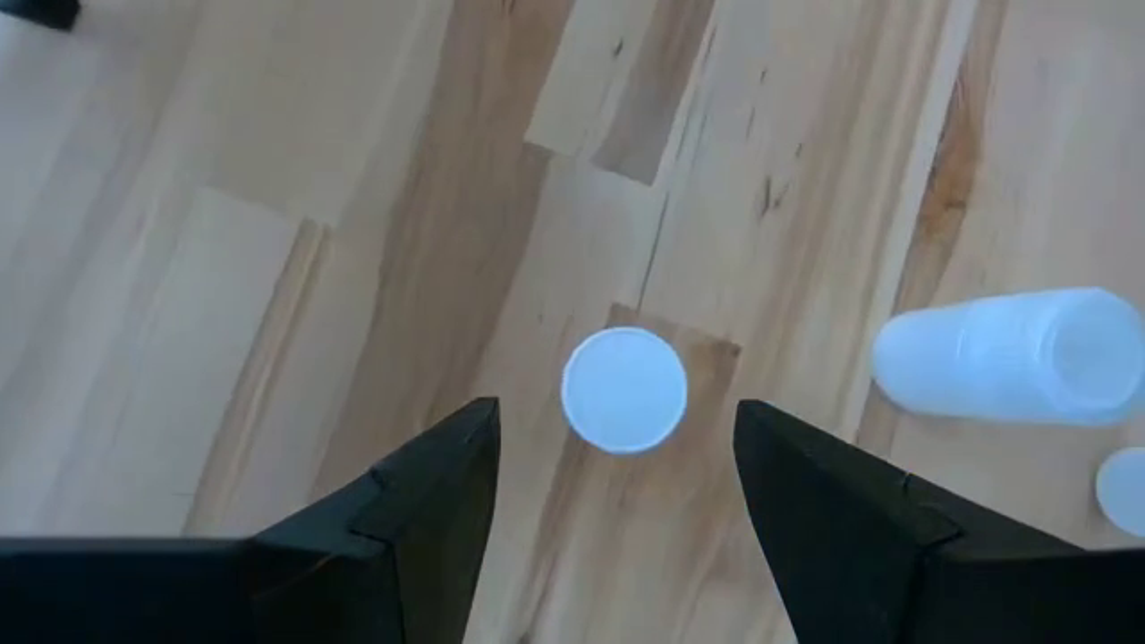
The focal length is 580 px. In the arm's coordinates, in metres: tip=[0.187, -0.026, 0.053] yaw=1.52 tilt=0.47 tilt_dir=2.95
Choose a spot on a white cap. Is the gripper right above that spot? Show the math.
White cap: at (1115, 471)
Spot straight below the gripper: (618, 423)
Error right in the picture ~ 0.172 m
Error up in the picture ~ -0.019 m
Picture right, in the arm's axes = (cos(yaw), sin(yaw)) = (cos(1.52), sin(1.52)) = (0.051, 0.999)
Picture up, in the arm's axes = (-sin(yaw), cos(yaw)) = (-0.999, 0.051)
Move = error right * picture right + error up * picture up = 0.172 * (0.051, 0.999) + (-0.019) * (-0.999, 0.051) = (0.028, 0.171) m
Goal = tip + move = (0.187, -0.026) + (0.028, 0.171) = (0.215, 0.145) m
Distance to move = sqrt(0.028**2 + 0.171**2) = 0.173 m
Lined up (within 0.02 m)? 0.173 >= 0.02, so no
